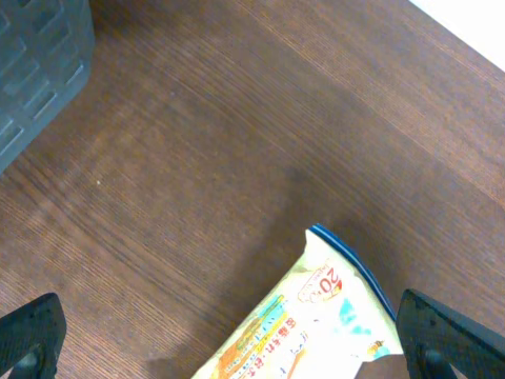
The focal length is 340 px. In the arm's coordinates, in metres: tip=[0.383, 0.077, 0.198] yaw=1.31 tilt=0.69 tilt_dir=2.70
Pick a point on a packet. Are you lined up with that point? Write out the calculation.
Packet: at (318, 330)
Going straight down, the gripper lands at: (196, 280)
Offset right in the image: about 0.096 m
Offset up in the image: about -0.037 m
Image right, in the arm's axes = (cos(yaw), sin(yaw)) = (cos(1.31), sin(1.31)) = (0.258, 0.966)
Image up, in the arm's axes = (-sin(yaw), cos(yaw)) = (-0.966, 0.258)
Move = offset right * image right + offset up * image up = 0.096 * (0.258, 0.966) + (-0.037) * (-0.966, 0.258) = (0.061, 0.083) m
Goal = tip + move = (0.383, 0.077) + (0.061, 0.083) = (0.444, 0.160) m
Distance to move = sqrt(0.061^2 + 0.083^2) = 0.103 m
Lined up (within 0.02 m)? 0.103 >= 0.02, so no
